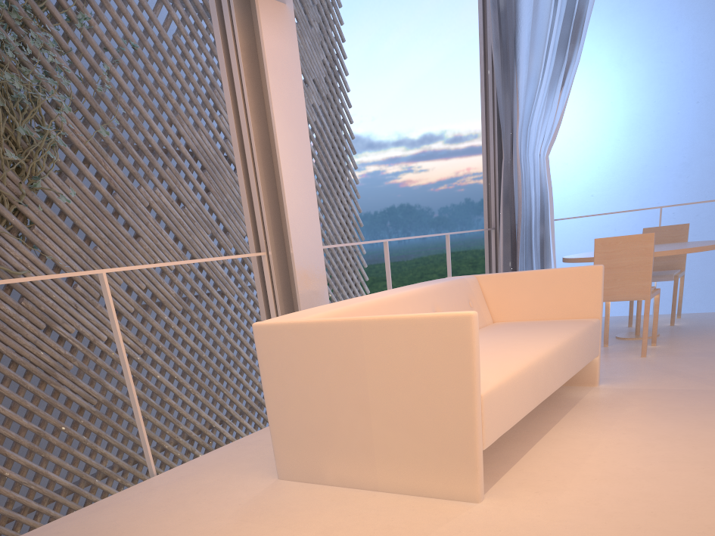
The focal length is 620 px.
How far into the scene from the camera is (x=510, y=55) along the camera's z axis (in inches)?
135

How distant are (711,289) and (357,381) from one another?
8638 millimetres

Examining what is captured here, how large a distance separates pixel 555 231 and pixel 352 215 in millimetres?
4669

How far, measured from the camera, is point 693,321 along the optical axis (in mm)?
2926

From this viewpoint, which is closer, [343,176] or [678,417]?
[678,417]

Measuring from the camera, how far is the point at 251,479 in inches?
54.4

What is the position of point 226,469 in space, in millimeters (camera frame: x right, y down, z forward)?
(-327, 469, 1484)

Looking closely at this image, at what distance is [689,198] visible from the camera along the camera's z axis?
8.71m

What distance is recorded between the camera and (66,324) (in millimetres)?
3034

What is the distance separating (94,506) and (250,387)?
9.66 feet

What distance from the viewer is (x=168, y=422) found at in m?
3.58

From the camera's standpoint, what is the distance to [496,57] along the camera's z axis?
3.30 metres

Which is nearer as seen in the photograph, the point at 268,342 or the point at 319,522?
the point at 319,522

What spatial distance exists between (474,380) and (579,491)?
302 mm

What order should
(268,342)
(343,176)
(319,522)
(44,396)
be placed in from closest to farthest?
1. (319,522)
2. (268,342)
3. (44,396)
4. (343,176)

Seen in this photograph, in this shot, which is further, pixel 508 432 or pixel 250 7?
pixel 250 7

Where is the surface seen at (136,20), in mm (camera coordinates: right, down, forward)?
(-1134, -1171, 3916)

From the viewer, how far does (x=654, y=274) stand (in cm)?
297

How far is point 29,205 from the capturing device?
301 centimetres

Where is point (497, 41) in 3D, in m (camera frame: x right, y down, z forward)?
(0.61, -0.91, 3.29)

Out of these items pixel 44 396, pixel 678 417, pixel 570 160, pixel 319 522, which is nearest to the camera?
pixel 319 522

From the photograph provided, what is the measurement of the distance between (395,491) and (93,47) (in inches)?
119

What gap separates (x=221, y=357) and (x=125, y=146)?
1.21m
